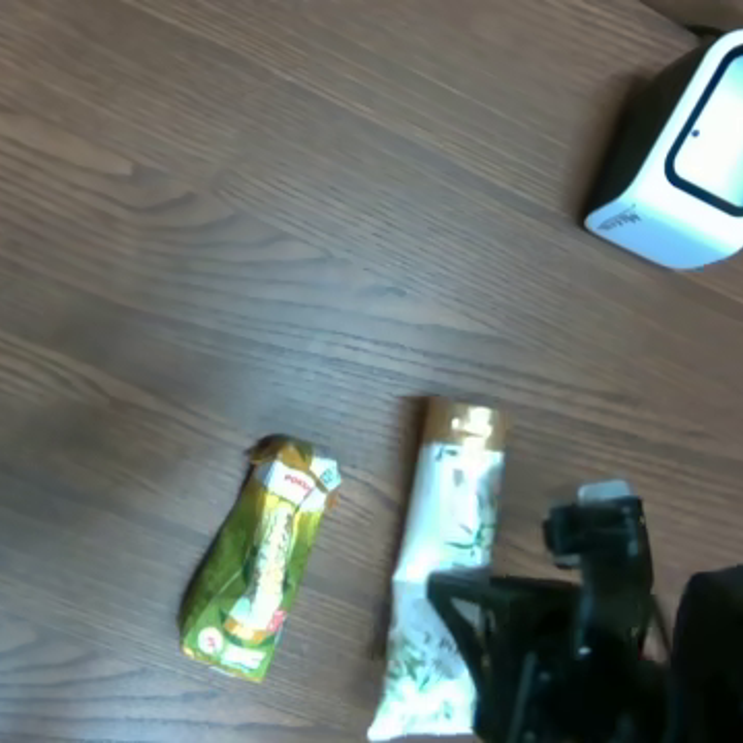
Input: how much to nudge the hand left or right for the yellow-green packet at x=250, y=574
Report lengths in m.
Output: Roughly 0.035 meters left for the yellow-green packet at x=250, y=574.
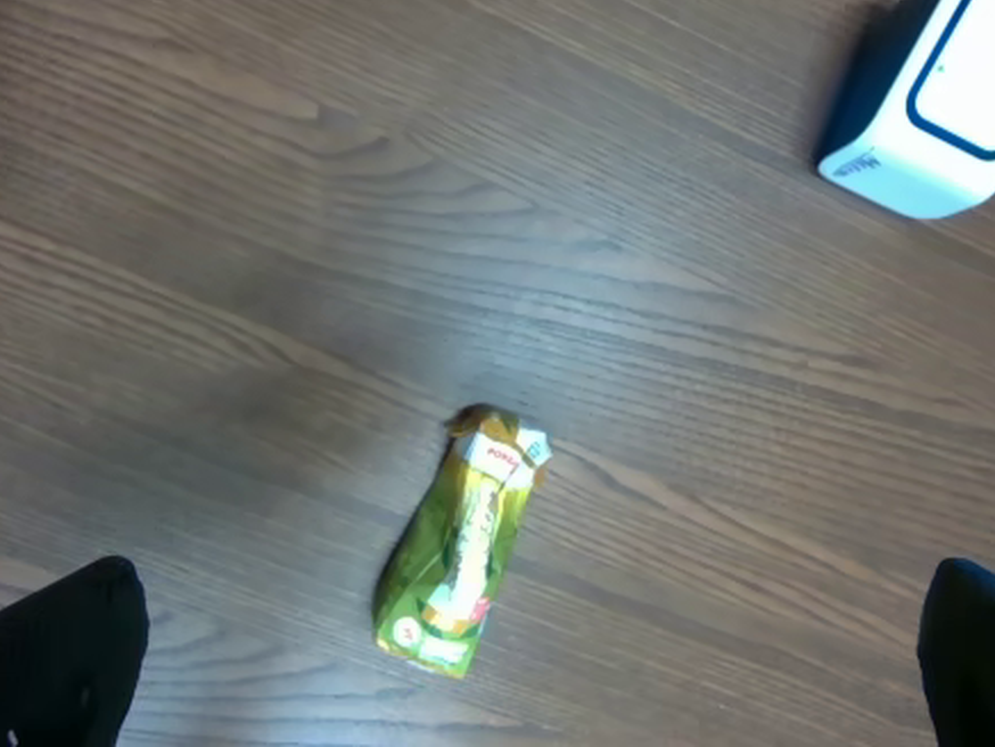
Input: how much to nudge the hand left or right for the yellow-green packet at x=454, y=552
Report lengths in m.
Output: Roughly 0.035 meters left for the yellow-green packet at x=454, y=552.
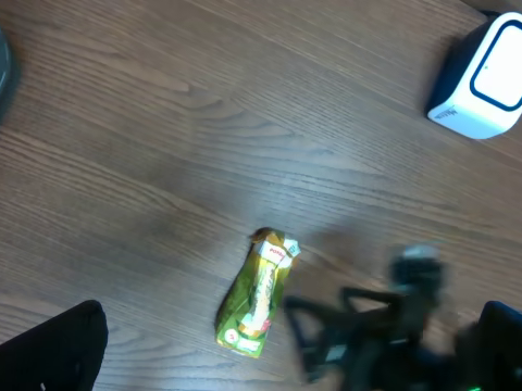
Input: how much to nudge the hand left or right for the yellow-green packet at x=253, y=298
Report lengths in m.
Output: Roughly 0.034 meters left for the yellow-green packet at x=253, y=298.
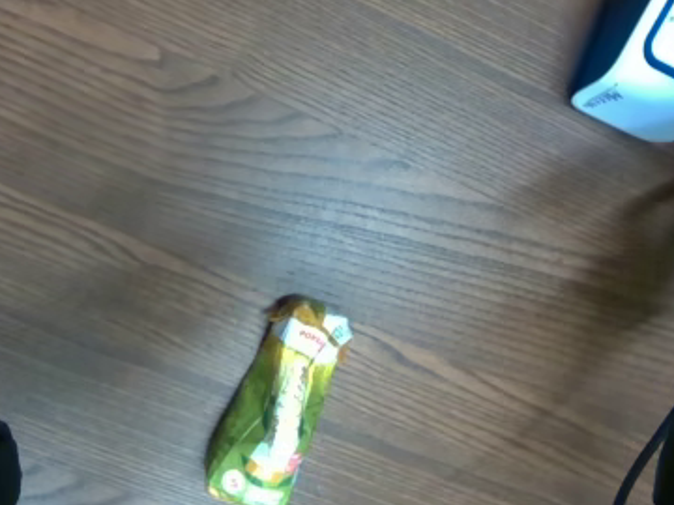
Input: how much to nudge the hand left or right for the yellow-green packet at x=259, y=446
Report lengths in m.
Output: Roughly 0.043 meters left for the yellow-green packet at x=259, y=446.
